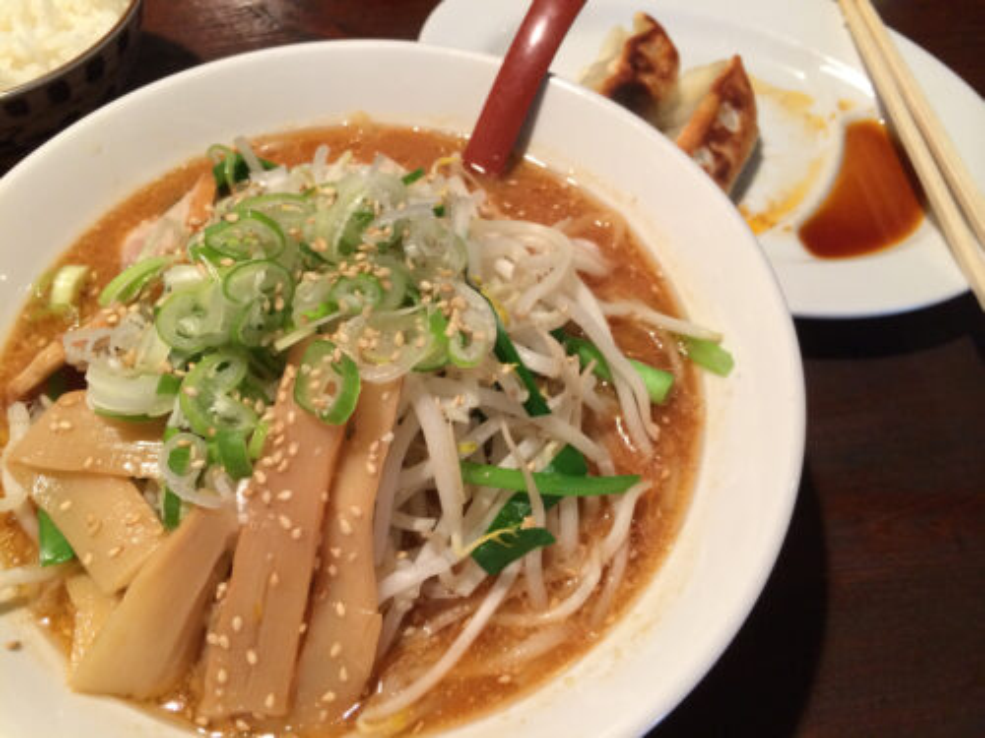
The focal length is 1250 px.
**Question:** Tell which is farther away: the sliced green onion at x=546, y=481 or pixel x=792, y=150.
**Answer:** I think pixel x=792, y=150.

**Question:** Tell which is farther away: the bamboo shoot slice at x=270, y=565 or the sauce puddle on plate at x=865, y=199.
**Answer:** I think the sauce puddle on plate.

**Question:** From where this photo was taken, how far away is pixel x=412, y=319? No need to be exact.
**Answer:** The depth is 29 cm.

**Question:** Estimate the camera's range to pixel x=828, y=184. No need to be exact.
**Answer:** I'd say 46 cm.

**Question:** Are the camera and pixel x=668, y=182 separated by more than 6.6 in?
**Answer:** yes

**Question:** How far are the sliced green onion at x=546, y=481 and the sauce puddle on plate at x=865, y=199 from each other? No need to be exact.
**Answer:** About 22 cm, straight-line.

